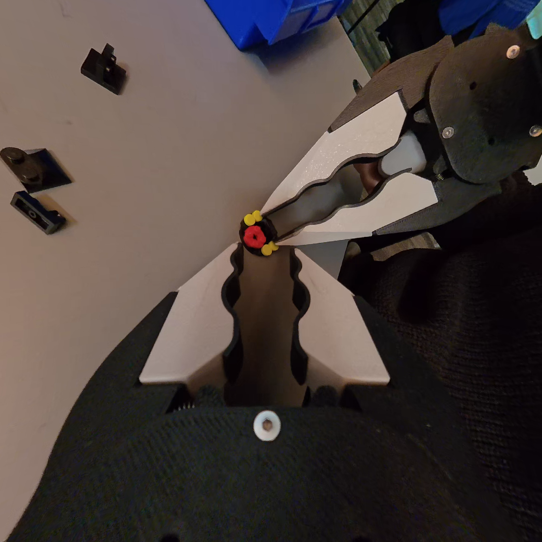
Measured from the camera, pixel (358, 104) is 13.0 centimetres away.
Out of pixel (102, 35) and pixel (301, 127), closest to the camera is pixel (102, 35).
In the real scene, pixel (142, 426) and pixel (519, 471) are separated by 19.0 centimetres, point to point.
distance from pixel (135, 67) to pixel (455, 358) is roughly 27.7 centimetres
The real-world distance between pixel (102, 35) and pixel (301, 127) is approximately 16.2 centimetres.
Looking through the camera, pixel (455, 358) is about 15.8 centimetres away.
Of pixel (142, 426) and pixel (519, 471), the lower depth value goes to pixel (142, 426).
